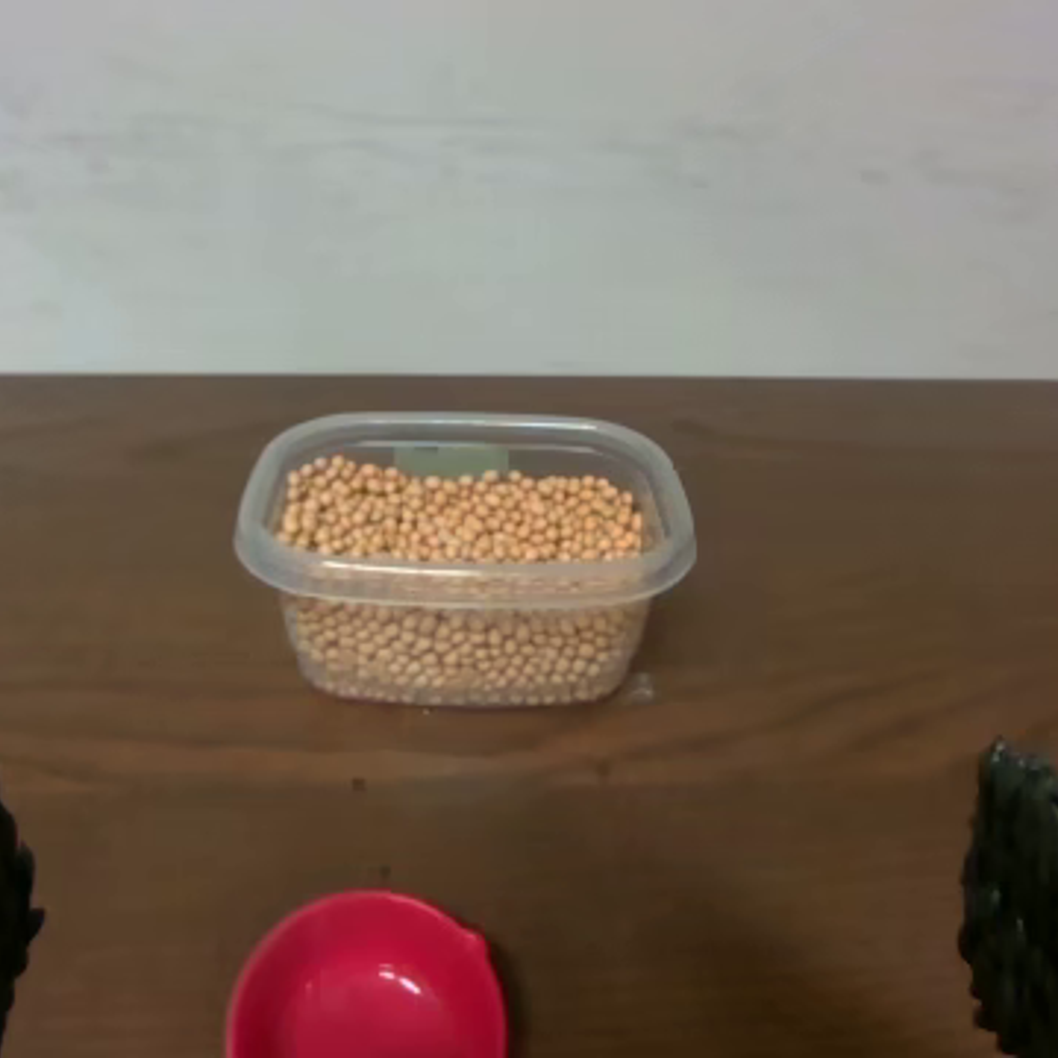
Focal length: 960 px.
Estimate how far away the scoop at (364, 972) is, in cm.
22.8
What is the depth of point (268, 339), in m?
0.586
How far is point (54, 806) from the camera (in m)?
0.305
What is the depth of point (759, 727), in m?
0.345
